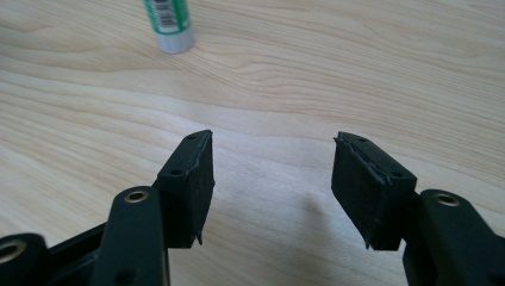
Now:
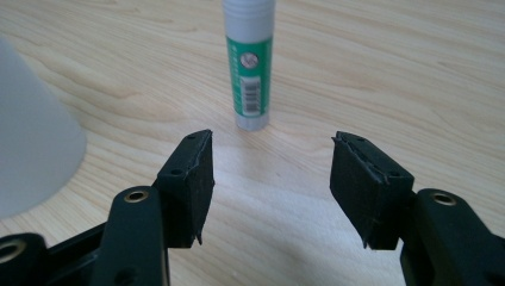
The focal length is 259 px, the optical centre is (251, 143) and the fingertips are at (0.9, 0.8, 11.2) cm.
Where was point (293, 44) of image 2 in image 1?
out of view
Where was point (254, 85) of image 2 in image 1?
out of view
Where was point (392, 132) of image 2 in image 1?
[322, 46]
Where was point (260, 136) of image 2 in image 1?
[184, 58]
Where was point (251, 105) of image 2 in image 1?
[165, 17]
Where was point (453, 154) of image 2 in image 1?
[381, 61]
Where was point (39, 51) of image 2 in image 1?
out of view
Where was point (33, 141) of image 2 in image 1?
out of view
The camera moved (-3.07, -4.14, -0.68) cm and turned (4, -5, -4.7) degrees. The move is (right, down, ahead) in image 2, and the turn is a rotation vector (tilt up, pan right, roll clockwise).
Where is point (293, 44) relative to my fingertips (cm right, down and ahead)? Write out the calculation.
Same point in image 1: out of view, so can't triangulate
Estimated depth: about 24.2 cm
Right of the camera = (x - centre x) * depth / focal length = (293 - 251) * 24.2 / 259 = 3.9 cm
Down from the camera = (y - centre y) * depth / focal length = (44 - 143) * 24.2 / 259 = -9.3 cm
From the fingertips = (right, down, depth) - fingertips = (3.9, -9.3, 24.2) - (0.9, 0.8, 11.2) = (3.0, -10.1, 13.0) cm
Between the fingers? no
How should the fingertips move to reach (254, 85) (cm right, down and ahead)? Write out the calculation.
Same point in image 1: out of view, so can't triangulate
Estimated depth: about 15.0 cm
Right of the camera = (x - centre x) * depth / focal length = (254 - 251) * 15.0 / 259 = 0.2 cm
Down from the camera = (y - centre y) * depth / focal length = (85 - 143) * 15.0 / 259 = -3.4 cm
From the fingertips = (right, down, depth) - fingertips = (0.2, -3.4, 15.0) - (0.9, 0.8, 11.2) = (-0.7, -4.2, 3.8) cm
Between the fingers? no
